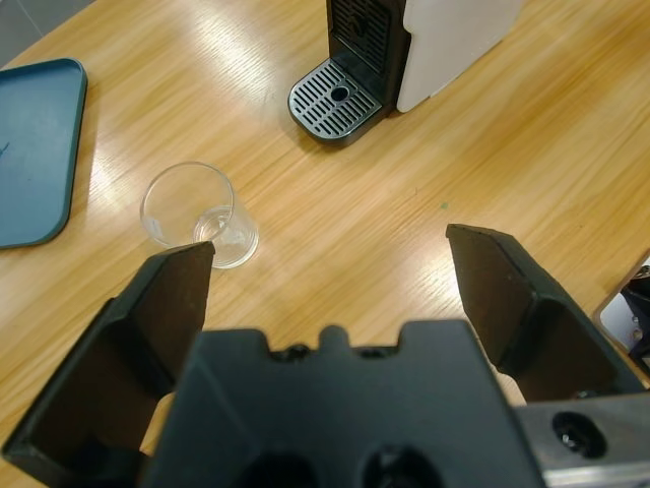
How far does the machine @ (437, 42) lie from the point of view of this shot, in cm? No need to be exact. 26 cm
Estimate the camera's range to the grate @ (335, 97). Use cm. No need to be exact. 32 cm
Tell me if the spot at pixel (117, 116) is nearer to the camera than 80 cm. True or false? true
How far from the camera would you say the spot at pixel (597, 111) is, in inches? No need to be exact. 13 in
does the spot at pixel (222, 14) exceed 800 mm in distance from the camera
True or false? false
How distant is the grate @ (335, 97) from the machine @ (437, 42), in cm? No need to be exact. 10 cm
